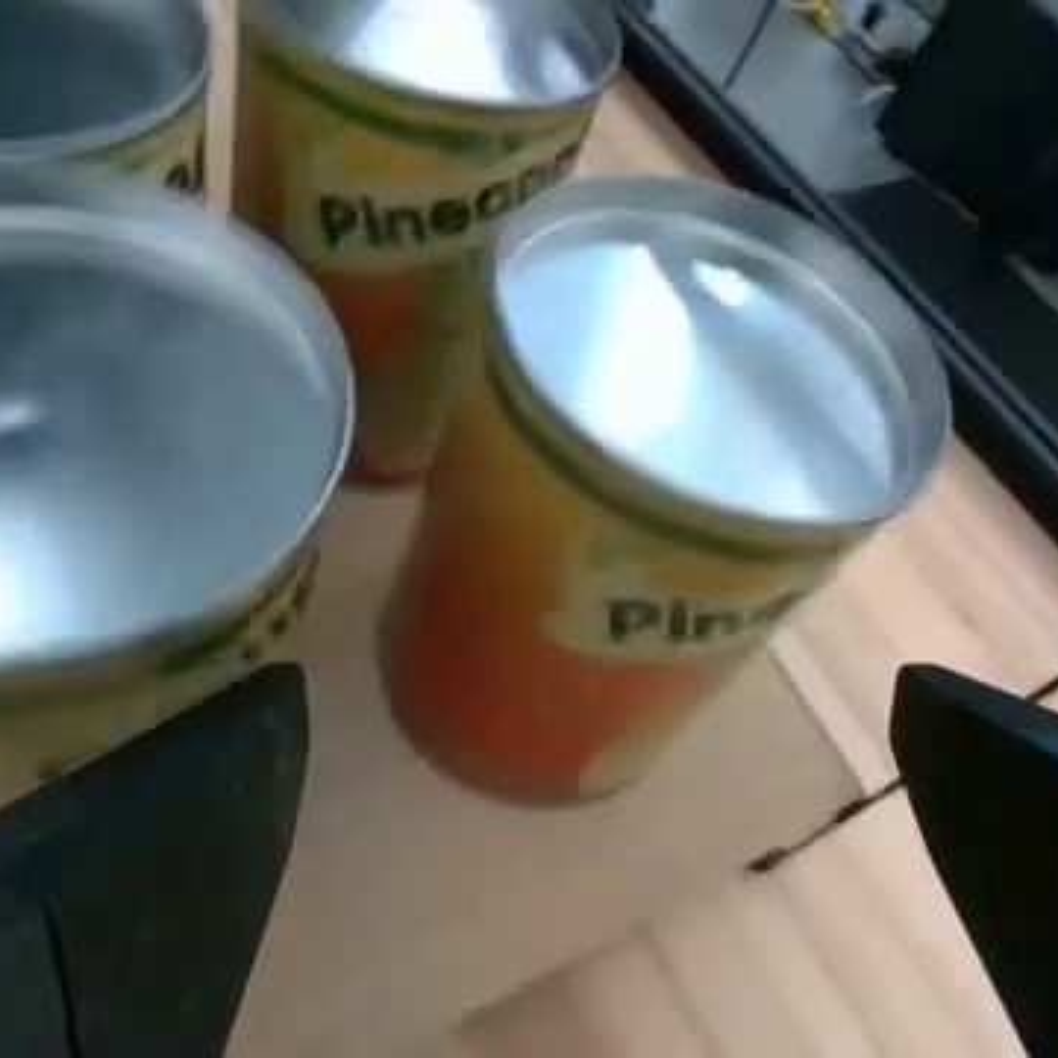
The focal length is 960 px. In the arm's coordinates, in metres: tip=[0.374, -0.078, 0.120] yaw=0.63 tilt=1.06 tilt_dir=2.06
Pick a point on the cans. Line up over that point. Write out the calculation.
Cans: at (700, 348)
Going straight down, the gripper lands at: (465, 924)
Offset right in the image ≈ 0.011 m
Offset up in the image ≈ 0.049 m
Image right, in the arm's axes = (cos(yaw), sin(yaw)) = (cos(0.63), sin(0.63)) = (0.808, 0.589)
Image up, in the arm's axes = (-sin(yaw), cos(yaw)) = (-0.589, 0.808)
Move = offset right * image right + offset up * image up = 0.011 * (0.808, 0.589) + 0.049 * (-0.589, 0.808) = (-0.020, 0.046) m
Target = tip + move = (0.374, -0.078) + (-0.020, 0.046) = (0.354, -0.032) m
Distance to move = sqrt((-0.020)^2 + 0.046^2) = 0.050 m
Lined up to begin with (within 0.02 m)? 0.050 >= 0.02, so no
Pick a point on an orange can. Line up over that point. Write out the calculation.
Orange can: at (665, 504)
Going straight down, the gripper lands at: (465, 924)
Offset right in the image ≈ 0.004 m
Offset up in the image ≈ 0.021 m
Image right, in the arm's axes = (cos(yaw), sin(yaw)) = (cos(0.63), sin(0.63)) = (0.808, 0.589)
Image up, in the arm's axes = (-sin(yaw), cos(yaw)) = (-0.589, 0.808)
Move = offset right * image right + offset up * image up = 0.004 * (0.808, 0.589) + 0.021 * (-0.589, 0.808) = (-0.009, 0.019) m
Target = tip + move = (0.374, -0.078) + (-0.009, 0.019) = (0.365, -0.059) m
Distance to move = sqrt((-0.009)^2 + 0.019^2) = 0.021 m
Lined up to begin with (within 0.02 m)? 0.021 >= 0.02, so no
